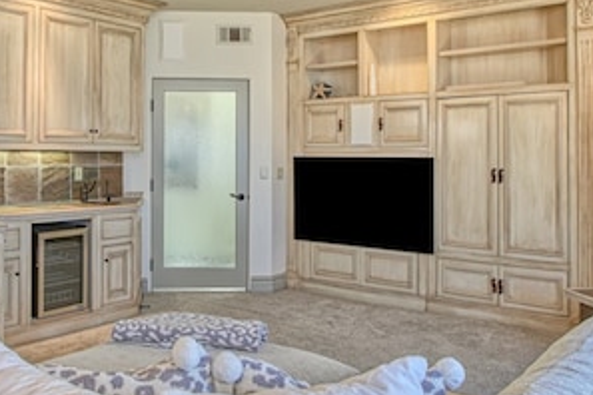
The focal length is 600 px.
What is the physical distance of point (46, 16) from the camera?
4.10 metres

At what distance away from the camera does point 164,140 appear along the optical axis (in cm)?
532

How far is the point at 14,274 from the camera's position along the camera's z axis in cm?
368

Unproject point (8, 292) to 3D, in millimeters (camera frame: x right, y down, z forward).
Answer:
(-1826, 600, 3651)

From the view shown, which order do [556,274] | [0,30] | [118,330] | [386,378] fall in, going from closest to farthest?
[386,378] → [118,330] → [0,30] → [556,274]

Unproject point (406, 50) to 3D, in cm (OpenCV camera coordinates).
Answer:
(95, -131, 538)

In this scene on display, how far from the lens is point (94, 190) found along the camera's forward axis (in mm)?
4931

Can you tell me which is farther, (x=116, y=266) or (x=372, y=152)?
(x=372, y=152)

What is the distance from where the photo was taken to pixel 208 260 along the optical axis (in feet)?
17.9

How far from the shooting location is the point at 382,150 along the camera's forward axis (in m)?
5.22

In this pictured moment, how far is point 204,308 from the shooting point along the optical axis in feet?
15.9

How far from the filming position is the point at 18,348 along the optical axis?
3.68 metres

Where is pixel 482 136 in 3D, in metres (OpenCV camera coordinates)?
(1.39, -0.49, 4.82)

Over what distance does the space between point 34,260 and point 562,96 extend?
3.84 metres

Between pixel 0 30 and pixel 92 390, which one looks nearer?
pixel 92 390

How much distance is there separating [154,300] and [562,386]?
13.7ft

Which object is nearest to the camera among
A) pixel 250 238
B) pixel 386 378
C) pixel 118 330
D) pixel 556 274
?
pixel 386 378

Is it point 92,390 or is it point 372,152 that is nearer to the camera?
point 92,390

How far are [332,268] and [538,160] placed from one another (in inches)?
74.8

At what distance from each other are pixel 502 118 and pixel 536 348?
163 cm

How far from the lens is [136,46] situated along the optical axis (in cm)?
483

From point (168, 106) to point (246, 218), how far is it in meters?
1.24

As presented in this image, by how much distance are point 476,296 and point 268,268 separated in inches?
68.1
